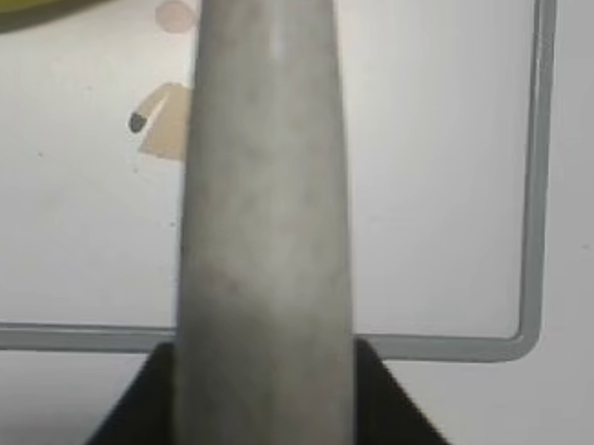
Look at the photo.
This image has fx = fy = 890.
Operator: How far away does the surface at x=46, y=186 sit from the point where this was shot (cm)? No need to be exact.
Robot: 29 cm or so.
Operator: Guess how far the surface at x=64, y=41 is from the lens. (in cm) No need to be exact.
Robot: The camera is 29 cm from the surface at x=64, y=41.
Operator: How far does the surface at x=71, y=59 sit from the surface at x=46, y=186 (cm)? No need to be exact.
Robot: Roughly 4 cm in a straight line.
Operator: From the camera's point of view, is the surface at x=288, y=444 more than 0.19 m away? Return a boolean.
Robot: False
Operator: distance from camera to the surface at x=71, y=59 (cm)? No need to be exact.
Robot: Maybe 29 cm.
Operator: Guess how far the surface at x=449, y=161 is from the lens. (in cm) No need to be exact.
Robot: 31 cm, roughly.
